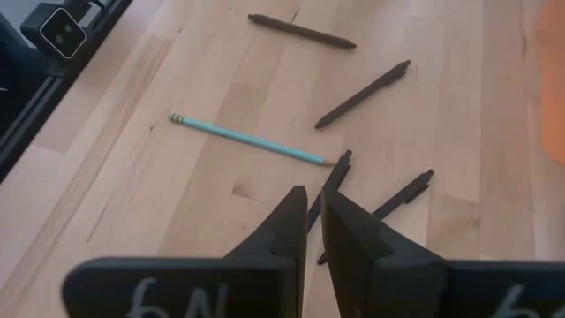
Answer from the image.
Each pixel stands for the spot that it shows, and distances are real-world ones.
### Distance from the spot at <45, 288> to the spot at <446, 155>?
40 cm.

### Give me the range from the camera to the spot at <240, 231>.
27 cm.

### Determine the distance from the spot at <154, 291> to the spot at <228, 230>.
24 cm.

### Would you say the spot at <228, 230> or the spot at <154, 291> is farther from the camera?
The spot at <228, 230>.

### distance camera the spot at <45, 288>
25 cm.

